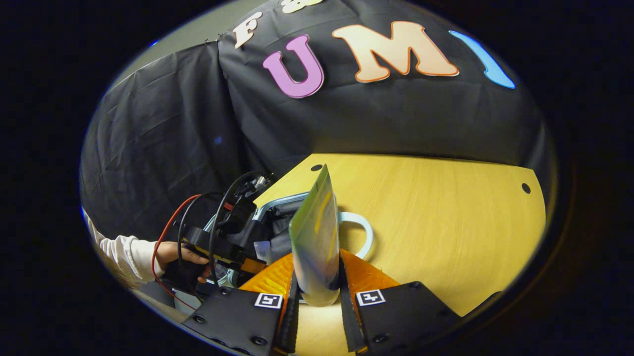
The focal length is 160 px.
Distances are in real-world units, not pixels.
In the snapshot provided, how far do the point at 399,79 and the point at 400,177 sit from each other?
373mm

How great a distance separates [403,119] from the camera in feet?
1.474

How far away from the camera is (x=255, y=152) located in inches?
37.95

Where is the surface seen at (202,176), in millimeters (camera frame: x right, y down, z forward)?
(-645, -44, 730)

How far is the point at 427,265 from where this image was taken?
0.208m

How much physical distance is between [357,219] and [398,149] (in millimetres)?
394

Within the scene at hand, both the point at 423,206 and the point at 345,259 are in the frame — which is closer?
the point at 345,259

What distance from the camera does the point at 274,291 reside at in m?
0.073

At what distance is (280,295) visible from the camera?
0.066 meters

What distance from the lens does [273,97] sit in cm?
64.5

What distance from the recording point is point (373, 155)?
2.088ft

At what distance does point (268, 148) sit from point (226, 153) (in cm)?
27.0

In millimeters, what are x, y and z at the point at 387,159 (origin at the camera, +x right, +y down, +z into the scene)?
(277, -106, 576)

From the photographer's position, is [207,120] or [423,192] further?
[207,120]

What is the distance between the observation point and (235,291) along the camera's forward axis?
0.198 ft

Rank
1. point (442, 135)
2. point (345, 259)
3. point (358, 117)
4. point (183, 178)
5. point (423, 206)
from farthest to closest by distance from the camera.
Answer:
point (183, 178) → point (358, 117) → point (442, 135) → point (423, 206) → point (345, 259)

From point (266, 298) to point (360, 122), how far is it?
62.3 cm

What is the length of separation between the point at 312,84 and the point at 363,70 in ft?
0.676

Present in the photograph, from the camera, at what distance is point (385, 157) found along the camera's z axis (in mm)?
591

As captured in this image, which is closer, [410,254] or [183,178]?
[410,254]

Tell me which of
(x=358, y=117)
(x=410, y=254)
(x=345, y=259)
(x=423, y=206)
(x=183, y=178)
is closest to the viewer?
(x=345, y=259)

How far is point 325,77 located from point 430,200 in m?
0.581

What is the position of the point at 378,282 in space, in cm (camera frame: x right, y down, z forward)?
(4.0, 7.3, 8.0)
